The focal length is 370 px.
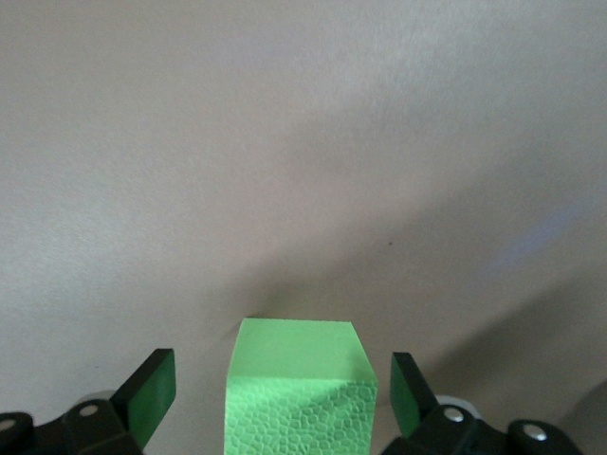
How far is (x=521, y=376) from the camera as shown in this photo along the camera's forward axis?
21.6cm

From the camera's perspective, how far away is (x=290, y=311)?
0.201 metres

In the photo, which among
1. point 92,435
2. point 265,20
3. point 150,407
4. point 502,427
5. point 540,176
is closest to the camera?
point 92,435

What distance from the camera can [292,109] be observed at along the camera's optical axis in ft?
0.608

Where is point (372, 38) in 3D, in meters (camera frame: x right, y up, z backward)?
(0.033, 0.096, -0.182)

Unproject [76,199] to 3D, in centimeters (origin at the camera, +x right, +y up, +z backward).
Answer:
(-11.7, 1.6, -18.5)

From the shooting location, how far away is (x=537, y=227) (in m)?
0.202

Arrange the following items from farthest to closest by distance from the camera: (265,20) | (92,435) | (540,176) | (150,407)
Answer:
(540,176) > (265,20) > (150,407) > (92,435)

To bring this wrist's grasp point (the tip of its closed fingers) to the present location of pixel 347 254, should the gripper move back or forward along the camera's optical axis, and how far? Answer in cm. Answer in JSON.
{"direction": "forward", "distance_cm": 3.4}

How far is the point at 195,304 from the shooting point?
0.648ft

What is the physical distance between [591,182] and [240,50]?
20.0 centimetres

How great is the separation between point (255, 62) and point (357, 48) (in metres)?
0.051

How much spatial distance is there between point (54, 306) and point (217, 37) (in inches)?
6.41

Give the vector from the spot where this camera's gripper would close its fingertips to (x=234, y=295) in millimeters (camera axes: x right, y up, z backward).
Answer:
(-28, 28, -34)

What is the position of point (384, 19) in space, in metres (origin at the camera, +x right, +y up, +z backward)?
(0.039, 0.105, -0.181)

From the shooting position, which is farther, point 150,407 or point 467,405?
point 467,405

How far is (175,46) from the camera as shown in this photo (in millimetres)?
177

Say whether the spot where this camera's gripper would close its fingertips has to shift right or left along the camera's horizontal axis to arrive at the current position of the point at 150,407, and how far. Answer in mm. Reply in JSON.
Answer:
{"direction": "left", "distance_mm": 44}

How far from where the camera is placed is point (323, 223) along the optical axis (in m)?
0.195

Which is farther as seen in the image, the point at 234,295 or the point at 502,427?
the point at 502,427

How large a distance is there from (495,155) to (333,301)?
0.117m

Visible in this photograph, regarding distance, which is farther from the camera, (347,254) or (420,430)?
(347,254)

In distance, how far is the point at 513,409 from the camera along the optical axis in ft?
0.717

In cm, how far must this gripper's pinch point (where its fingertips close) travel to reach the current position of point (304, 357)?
1.3

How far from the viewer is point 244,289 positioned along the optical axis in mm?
198

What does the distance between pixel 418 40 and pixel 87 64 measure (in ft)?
0.536

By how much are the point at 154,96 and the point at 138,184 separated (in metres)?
0.044
